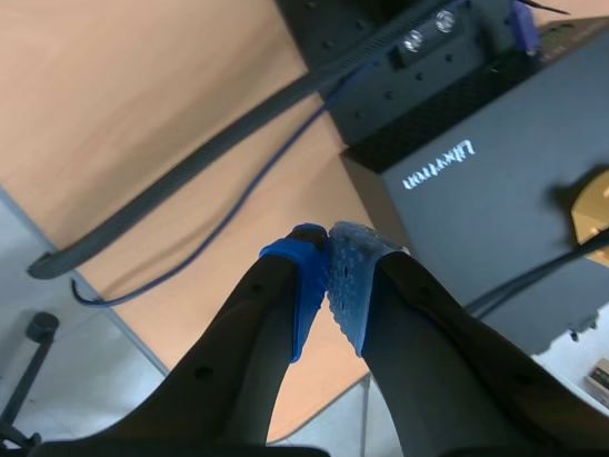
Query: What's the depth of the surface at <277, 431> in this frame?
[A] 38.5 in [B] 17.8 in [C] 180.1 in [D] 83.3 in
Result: B
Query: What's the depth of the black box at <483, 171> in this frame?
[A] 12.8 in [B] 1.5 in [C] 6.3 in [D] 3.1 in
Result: A
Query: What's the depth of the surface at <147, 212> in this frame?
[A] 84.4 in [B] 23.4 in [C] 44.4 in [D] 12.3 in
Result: D
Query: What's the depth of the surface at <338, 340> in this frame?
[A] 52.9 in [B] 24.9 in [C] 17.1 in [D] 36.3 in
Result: C
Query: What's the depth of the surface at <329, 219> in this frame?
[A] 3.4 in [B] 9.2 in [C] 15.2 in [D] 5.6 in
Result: C
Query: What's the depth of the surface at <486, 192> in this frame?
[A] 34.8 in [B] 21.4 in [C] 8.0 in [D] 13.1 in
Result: D
